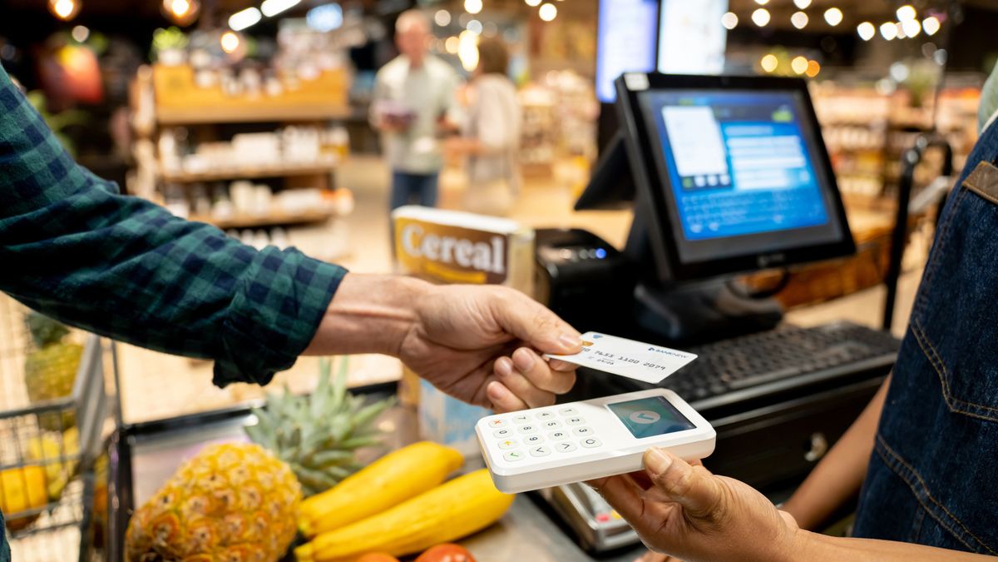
Q1. Tell me the distance from the camera to the pineapple at pixel x=256, y=479.
Options: 199.0 cm | 93.9 cm | 20.9 cm | 44.3 cm
A1. 93.9 cm

Q2. Does the monitor stand fall at a range of less than 80 cm from the camera?
Options: No | Yes
A2. No

Q3. How far does the black keyboard at pixel x=782, y=362 sit from the monitor stand at pixel x=702, y=310?
Options: 20.9 cm | 32.0 cm | 13.6 cm | 8.9 cm
A3. 13.6 cm

